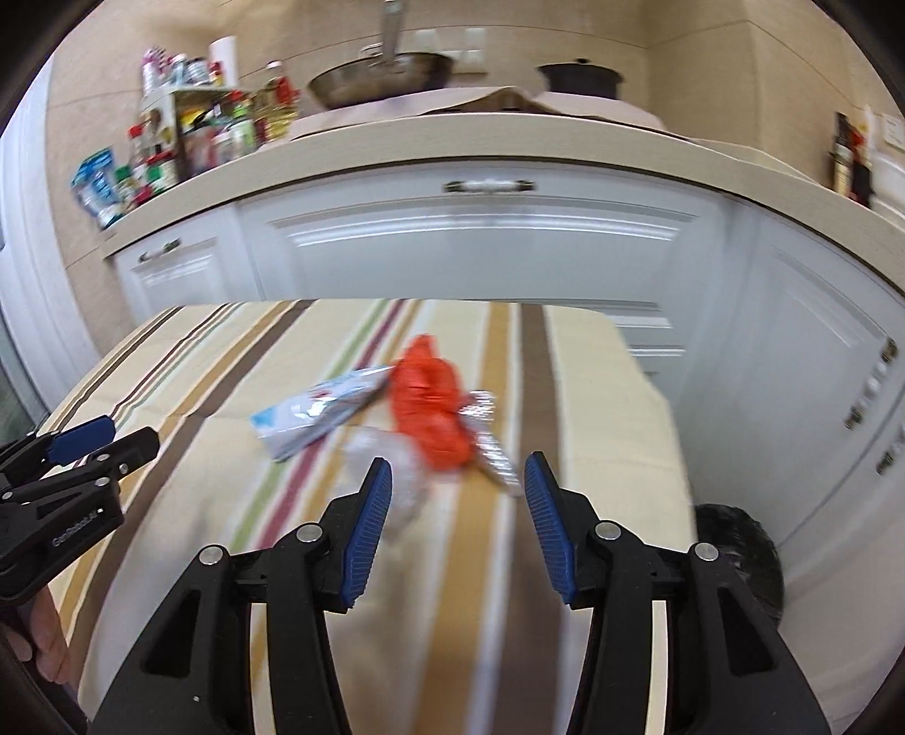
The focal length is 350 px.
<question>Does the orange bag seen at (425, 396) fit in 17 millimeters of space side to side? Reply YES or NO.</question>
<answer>NO</answer>
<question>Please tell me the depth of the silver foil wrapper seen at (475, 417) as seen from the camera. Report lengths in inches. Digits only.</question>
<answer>8</answer>
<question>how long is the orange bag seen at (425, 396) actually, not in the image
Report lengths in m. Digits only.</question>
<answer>0.08</answer>
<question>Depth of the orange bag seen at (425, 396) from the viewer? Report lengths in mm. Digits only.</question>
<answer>194</answer>
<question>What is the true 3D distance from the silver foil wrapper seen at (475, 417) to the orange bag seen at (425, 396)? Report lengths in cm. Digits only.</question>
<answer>3</answer>
